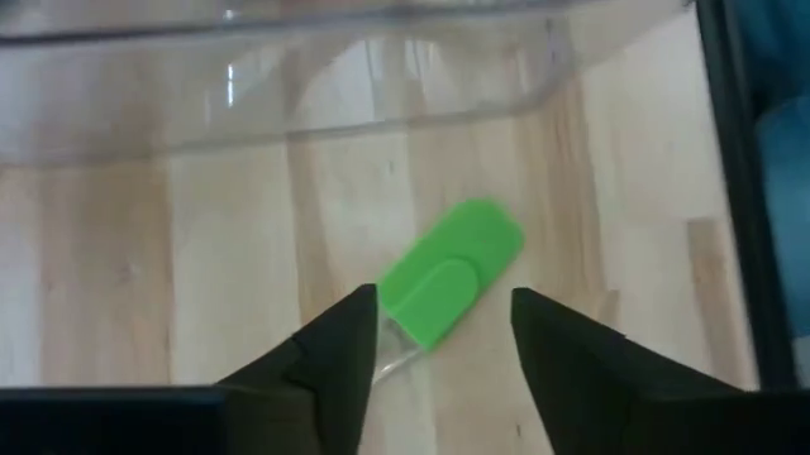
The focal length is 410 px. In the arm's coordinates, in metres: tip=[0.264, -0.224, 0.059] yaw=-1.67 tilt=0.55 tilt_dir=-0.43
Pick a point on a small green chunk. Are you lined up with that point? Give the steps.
Small green chunk: at (451, 285)
Spot straight below the gripper: (408, 303)
Error right in the picture ≈ 0.017 m
Error up in the picture ≈ 0.007 m
Picture right, in the arm's axes = (cos(yaw), sin(yaw)) = (cos(-1.67), sin(-1.67)) = (-0.099, -0.995)
Picture up, in the arm's axes = (-sin(yaw), cos(yaw)) = (0.995, -0.099)
Move = error right · picture right + error up · picture up = 0.017 · (-0.099, -0.995) + 0.007 · (0.995, -0.099) = (0.005, -0.018) m
Goal = tip + move = (0.264, -0.224) + (0.005, -0.018) = (0.269, -0.242) m
Length of the move = √(0.005² + (-0.018)²) = 0.019 m
Lined up (within 0.02 m)? 0.019 < 0.02, so yes
